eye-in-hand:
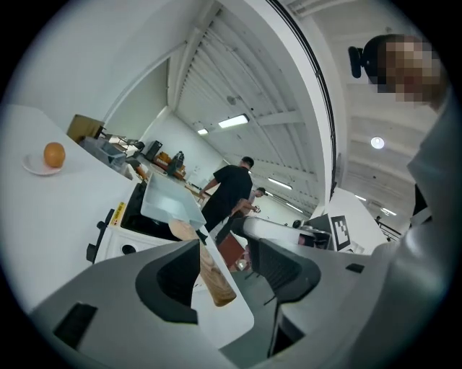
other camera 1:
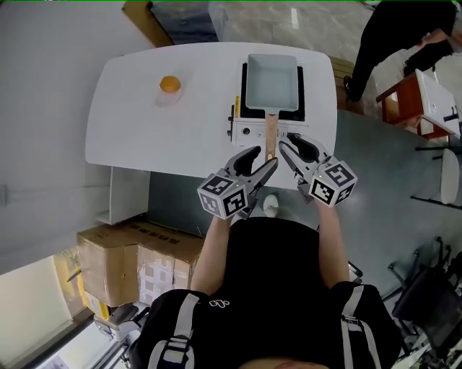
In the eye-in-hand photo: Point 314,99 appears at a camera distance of 0.9 metres.
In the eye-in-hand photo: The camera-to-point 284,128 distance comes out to 2.0 metres.
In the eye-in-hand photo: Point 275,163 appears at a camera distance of 3.6 metres.
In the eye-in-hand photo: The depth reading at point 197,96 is 2.7 metres.
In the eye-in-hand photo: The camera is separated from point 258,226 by 0.1 metres.
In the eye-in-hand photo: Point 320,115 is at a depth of 1.1 metres.
